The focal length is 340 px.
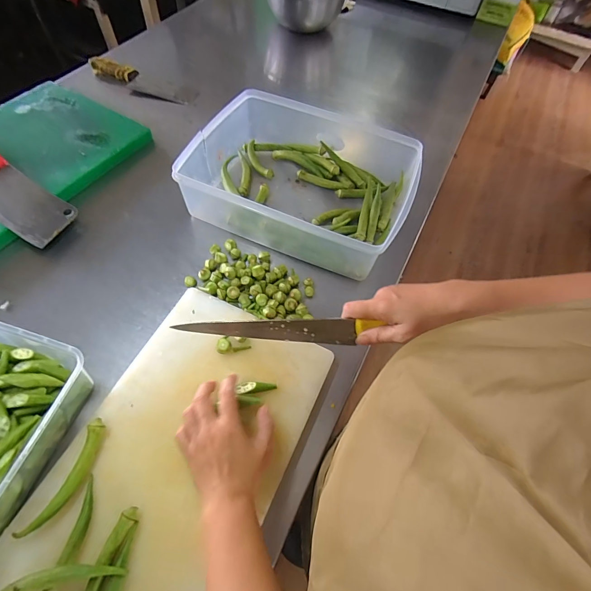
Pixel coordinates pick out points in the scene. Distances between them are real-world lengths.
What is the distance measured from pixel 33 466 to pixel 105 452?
0.075 metres

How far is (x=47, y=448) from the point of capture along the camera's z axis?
0.407 metres

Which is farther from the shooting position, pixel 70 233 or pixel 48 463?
pixel 70 233

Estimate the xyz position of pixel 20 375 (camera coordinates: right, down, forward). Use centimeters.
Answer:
(-33.0, 9.6, 40.6)

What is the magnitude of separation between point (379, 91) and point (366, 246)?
1220mm

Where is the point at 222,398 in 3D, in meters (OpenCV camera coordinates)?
(-0.085, 0.120, 0.395)

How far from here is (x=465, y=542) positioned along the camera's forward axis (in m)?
0.170

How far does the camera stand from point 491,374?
217mm

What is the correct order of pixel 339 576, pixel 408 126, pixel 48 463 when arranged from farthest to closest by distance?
pixel 408 126
pixel 48 463
pixel 339 576

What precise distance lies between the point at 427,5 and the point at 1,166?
139.9 centimetres

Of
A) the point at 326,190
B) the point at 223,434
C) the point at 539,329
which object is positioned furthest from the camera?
the point at 326,190

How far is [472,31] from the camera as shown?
4.019 ft

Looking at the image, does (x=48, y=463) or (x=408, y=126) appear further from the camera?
(x=408, y=126)

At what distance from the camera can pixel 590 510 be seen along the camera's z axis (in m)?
0.147

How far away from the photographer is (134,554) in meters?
0.361

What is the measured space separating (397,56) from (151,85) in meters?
0.992

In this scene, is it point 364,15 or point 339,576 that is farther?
point 364,15

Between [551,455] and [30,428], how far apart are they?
48.7cm

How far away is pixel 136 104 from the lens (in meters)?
0.817

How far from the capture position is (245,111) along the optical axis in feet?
2.261

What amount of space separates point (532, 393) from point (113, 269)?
573mm

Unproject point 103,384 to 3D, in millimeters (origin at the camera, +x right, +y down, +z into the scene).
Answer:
(-264, 122, 467)

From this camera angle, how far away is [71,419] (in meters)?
0.439
